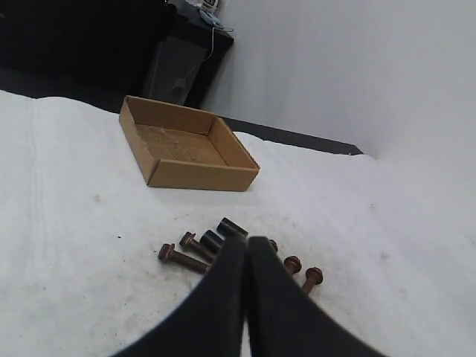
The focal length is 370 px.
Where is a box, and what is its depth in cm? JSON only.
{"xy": [184, 148], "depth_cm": 54.5}
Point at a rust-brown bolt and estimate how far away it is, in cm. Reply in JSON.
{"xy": [189, 243], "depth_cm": 36.6}
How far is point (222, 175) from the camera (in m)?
0.48
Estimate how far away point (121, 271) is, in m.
0.32
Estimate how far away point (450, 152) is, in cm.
74.2
